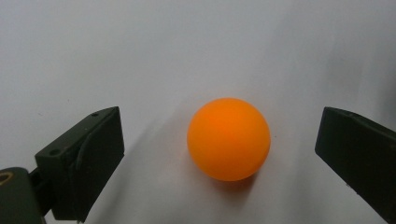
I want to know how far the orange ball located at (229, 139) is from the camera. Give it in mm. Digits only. 83
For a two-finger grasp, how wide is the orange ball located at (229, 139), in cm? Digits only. 3.7
